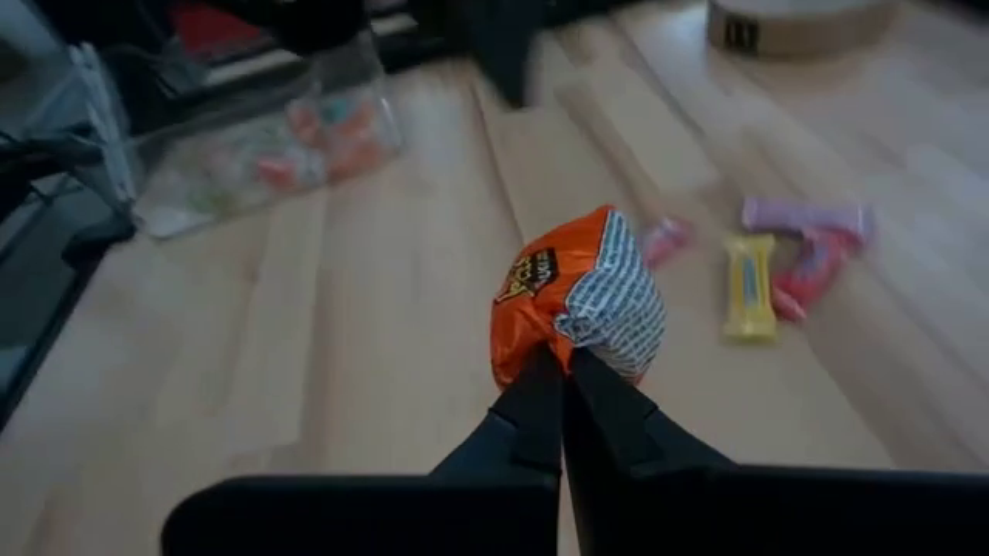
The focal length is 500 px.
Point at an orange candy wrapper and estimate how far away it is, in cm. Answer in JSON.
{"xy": [575, 301], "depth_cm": 10.4}
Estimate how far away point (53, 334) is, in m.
0.358
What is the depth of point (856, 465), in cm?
19.2
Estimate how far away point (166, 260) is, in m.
0.391
